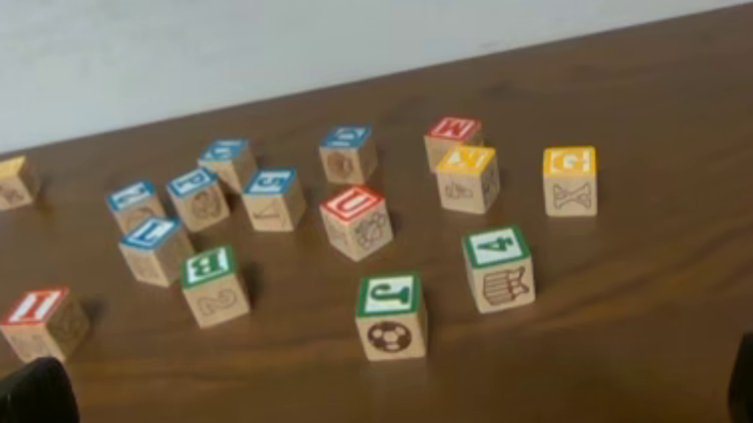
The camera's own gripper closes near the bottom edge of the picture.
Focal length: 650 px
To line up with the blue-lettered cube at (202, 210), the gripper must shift left.
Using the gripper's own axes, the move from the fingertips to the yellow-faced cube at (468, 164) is 5.0 cm to the right, 9.3 cm down and 29.6 cm forward.
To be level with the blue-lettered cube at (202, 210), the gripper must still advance 32.4 cm.
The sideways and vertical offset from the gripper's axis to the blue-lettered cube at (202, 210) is 12.8 cm to the left and 14.0 cm down.
